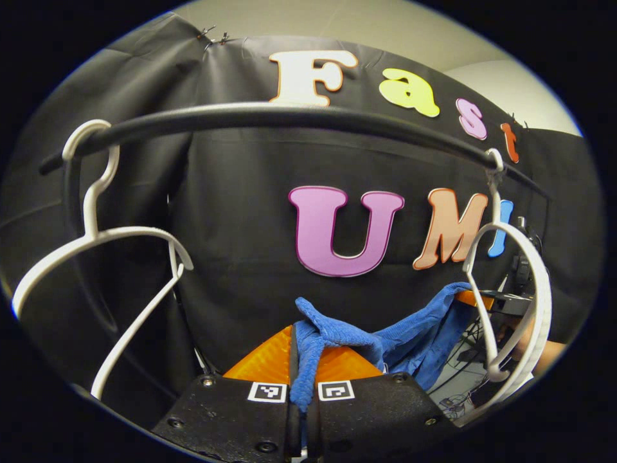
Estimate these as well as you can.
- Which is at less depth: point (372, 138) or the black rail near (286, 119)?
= black rail near (286, 119)
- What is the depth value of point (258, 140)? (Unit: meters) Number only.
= 0.472
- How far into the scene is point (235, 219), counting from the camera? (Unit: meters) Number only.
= 0.494
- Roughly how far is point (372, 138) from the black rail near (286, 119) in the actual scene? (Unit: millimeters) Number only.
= 489
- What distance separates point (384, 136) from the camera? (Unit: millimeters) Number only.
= 112
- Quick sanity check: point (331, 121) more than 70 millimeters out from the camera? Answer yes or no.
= yes
